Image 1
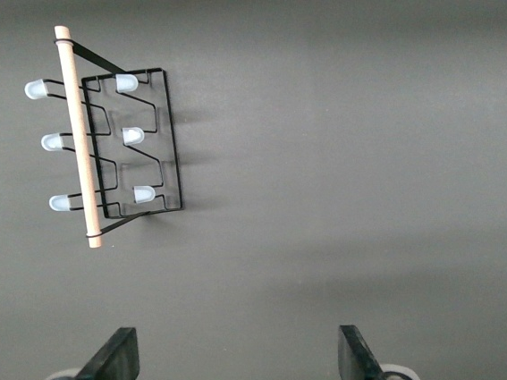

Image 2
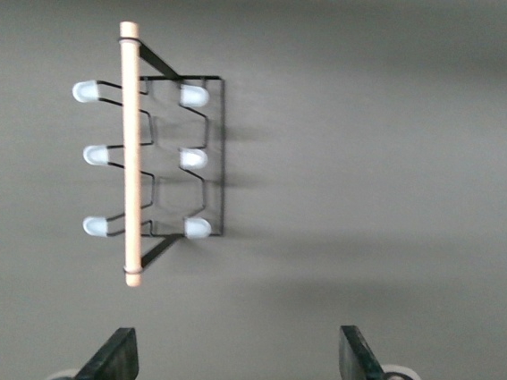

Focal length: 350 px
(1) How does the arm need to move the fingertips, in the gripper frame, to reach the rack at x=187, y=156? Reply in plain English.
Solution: Travel 0.066 m to the left, 0.108 m up and 0.201 m forward.
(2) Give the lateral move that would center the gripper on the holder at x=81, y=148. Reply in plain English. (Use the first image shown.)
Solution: 0.199 m to the left, approximately.
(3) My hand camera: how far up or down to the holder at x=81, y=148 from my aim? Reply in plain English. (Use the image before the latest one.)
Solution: 0.122 m up in the wrist view.
